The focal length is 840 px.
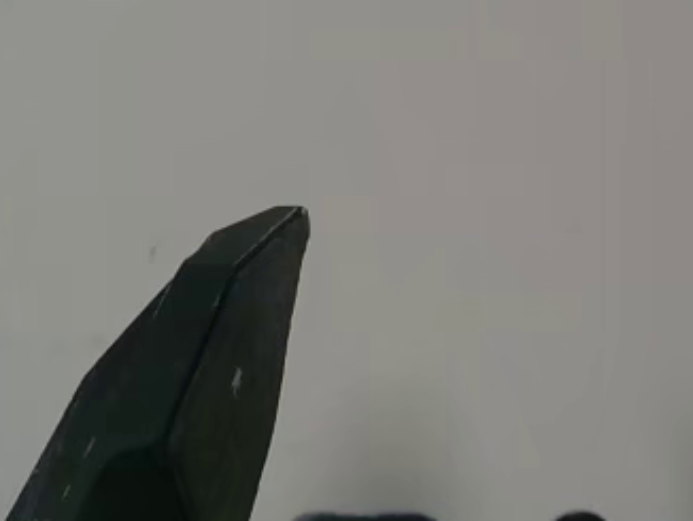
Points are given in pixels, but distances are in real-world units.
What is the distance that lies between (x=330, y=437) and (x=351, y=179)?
6.4cm

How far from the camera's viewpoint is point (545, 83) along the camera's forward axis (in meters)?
0.233

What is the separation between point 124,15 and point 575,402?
6.14 inches

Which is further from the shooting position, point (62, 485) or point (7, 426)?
point (7, 426)

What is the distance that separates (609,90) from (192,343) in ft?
0.590

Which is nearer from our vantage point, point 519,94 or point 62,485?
point 62,485

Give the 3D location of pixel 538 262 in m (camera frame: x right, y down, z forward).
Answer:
(0.049, 0.001, 0.208)

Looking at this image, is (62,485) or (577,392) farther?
(577,392)

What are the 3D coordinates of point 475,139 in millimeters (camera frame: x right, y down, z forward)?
(35, -33, 221)

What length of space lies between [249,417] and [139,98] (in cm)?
13.5

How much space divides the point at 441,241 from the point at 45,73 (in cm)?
11.0

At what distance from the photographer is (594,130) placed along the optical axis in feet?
0.748

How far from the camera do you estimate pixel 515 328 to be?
20.0 cm

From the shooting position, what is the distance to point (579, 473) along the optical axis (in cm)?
18.5

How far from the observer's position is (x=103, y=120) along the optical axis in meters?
0.214

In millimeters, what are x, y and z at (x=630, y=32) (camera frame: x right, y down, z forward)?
(88, -70, 247)

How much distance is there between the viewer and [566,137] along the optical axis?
0.226 metres

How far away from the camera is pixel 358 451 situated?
18.3cm

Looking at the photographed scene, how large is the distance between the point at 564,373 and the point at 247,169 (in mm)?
92

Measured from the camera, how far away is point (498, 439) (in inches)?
7.38

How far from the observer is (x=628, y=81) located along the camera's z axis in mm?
238
